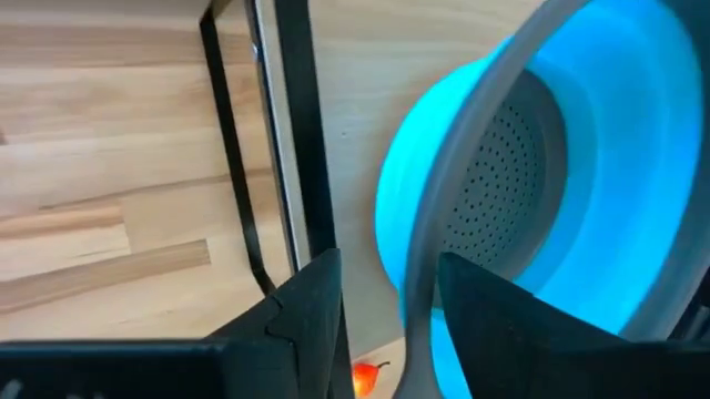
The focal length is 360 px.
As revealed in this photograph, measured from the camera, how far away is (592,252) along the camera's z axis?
0.703 ft

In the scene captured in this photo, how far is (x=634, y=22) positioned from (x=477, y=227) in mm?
117

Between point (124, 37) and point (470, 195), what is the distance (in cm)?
24.0

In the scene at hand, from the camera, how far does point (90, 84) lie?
229mm

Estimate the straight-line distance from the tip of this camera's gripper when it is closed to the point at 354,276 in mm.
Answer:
79

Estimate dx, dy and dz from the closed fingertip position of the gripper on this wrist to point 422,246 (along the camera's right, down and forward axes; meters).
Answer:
(0.009, -0.006, -0.003)

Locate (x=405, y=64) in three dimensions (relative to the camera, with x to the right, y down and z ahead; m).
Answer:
(0.022, -0.064, 0.167)

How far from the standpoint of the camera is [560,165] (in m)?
0.22

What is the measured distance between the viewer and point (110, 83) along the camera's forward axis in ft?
0.77

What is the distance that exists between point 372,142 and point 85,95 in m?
0.20

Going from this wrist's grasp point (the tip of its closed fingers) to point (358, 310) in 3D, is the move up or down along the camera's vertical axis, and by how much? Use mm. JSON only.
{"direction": "down", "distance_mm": 39}

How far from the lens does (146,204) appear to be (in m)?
0.26

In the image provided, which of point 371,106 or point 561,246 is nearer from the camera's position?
point 371,106

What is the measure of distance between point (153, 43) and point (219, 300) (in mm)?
205

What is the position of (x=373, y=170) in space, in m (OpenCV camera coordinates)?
(0.007, -0.016, 0.174)

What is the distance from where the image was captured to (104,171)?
0.804 feet

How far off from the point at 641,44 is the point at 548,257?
0.416 feet

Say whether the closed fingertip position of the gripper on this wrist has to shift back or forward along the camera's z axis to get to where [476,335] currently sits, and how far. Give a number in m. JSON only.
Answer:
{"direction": "back", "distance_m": 0.029}

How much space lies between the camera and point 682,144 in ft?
0.60

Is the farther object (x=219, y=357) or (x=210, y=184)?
(x=210, y=184)

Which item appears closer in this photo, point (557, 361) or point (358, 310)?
point (557, 361)

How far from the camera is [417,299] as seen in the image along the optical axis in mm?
110

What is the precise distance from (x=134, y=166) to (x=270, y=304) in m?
0.23

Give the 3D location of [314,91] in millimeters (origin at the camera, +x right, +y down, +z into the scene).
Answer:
(-15, -39, 124)

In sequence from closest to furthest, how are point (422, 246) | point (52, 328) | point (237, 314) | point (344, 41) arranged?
point (422, 246), point (344, 41), point (52, 328), point (237, 314)

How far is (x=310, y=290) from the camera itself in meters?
0.08

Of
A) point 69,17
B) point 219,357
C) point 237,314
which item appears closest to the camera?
point 219,357
